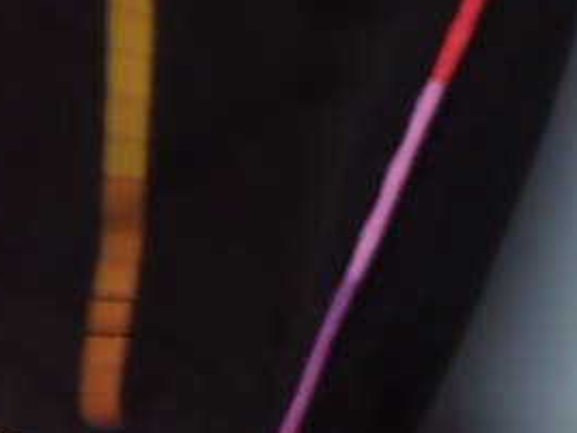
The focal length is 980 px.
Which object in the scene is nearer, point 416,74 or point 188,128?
point 416,74

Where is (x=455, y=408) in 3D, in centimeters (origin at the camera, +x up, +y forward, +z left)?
(-2.6, 13.0, -2.2)

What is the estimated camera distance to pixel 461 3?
0.369 ft

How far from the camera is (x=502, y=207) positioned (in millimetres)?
117

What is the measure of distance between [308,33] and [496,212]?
3.6cm

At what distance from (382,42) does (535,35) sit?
23 millimetres

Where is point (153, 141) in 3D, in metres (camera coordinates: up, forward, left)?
(0.012, 0.154, 0.021)

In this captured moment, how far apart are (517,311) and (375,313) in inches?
0.71

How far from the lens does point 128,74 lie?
0.157 metres

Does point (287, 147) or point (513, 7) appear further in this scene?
point (287, 147)

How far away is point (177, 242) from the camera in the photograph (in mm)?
154

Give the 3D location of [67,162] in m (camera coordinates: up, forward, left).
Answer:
(0.009, 0.170, 0.037)

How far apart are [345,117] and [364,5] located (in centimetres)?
1.5

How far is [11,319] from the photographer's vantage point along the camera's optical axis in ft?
0.613

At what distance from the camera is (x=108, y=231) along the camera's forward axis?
16.4 cm

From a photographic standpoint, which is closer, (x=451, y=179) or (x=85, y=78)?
(x=451, y=179)

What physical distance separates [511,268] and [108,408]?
0.078 m

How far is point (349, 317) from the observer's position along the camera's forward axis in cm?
12.3

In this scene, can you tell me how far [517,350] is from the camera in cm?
12.3

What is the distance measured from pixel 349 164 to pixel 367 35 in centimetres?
1.7

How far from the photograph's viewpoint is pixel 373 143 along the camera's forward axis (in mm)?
122
